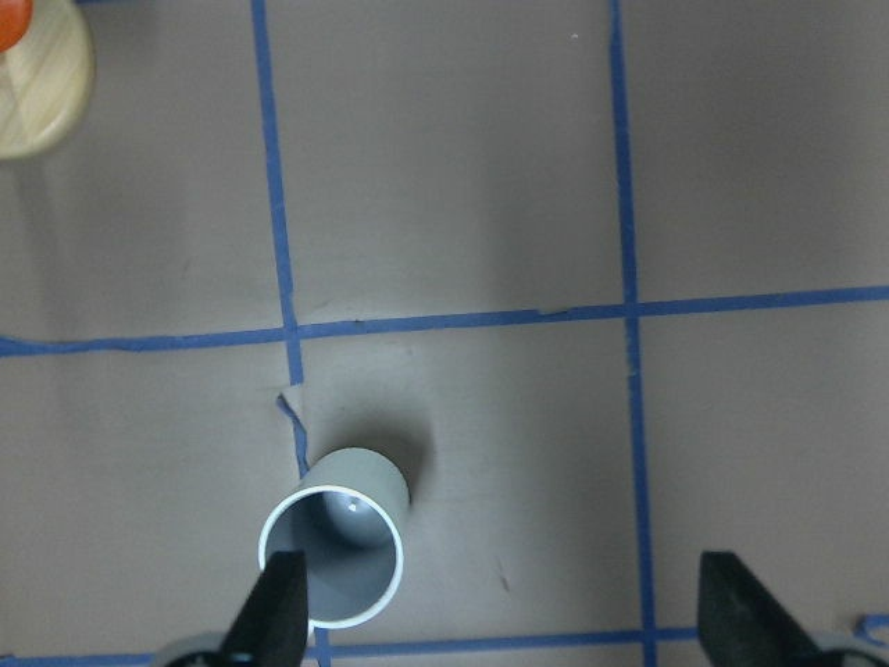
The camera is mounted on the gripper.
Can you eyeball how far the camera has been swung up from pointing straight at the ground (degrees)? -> 5°
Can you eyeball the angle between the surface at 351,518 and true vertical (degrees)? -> 86°
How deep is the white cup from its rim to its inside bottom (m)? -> 0.094 meters
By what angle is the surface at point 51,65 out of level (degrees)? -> 6°
